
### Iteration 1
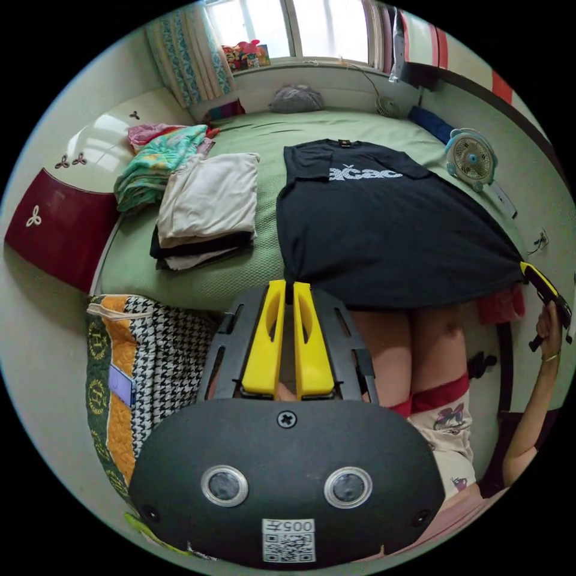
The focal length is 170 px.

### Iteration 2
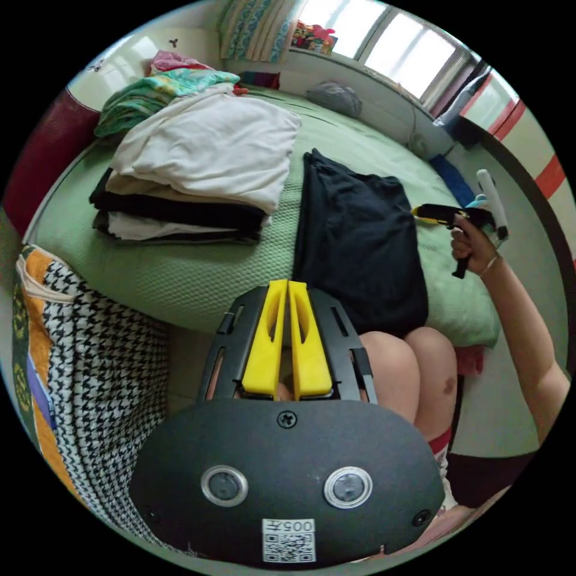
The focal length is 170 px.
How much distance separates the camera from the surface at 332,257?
30.2 cm.
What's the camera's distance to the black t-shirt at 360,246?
32.8 cm.
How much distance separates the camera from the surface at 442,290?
36.8 cm.
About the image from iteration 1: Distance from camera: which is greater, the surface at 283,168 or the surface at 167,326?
The surface at 283,168.
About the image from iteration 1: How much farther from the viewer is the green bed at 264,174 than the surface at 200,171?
13.6 cm.
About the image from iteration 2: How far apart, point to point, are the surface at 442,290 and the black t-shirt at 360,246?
30.7 cm.
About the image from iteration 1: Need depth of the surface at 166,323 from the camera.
49.0 cm.
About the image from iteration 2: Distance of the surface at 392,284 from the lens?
32.7 cm.
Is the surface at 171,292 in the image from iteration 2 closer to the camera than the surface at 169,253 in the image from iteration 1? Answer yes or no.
Yes.
